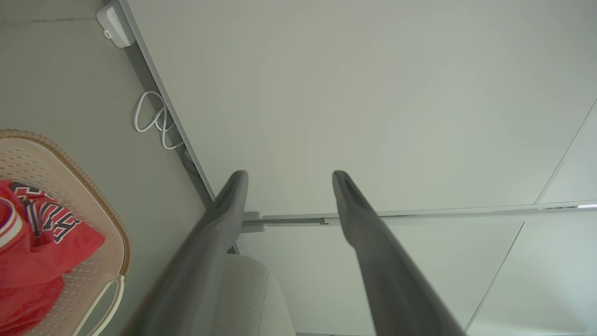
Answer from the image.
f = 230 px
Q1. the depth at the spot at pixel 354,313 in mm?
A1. I'd say 1315 millimetres.

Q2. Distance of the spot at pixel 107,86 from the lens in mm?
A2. That's 557 millimetres.

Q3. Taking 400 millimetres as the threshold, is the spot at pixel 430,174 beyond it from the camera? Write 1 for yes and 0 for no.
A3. 1

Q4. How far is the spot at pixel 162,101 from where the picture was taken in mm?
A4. 735 millimetres, roughly.

